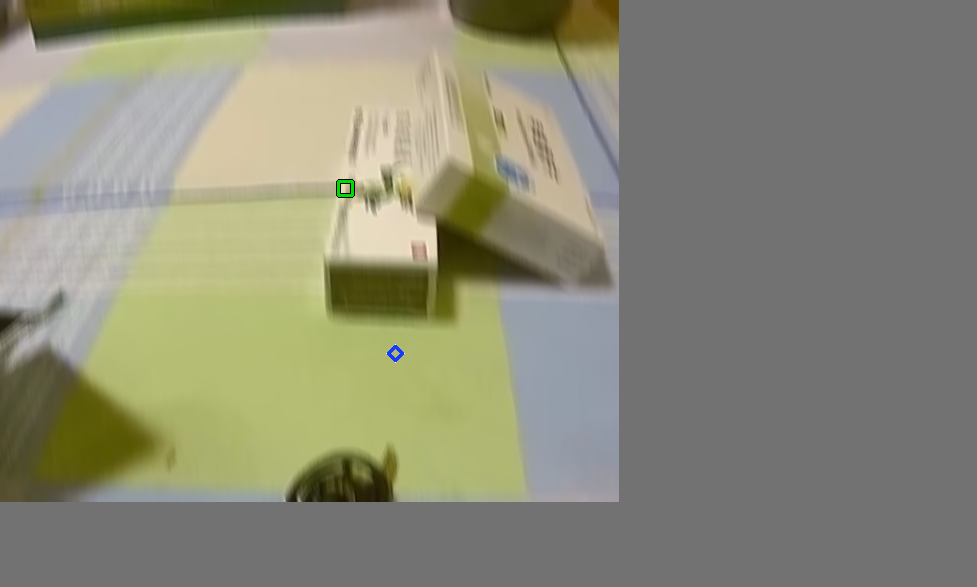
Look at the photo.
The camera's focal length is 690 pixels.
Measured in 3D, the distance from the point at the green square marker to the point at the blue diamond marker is 7.5 cm.
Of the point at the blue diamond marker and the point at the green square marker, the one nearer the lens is the point at the blue diamond marker.
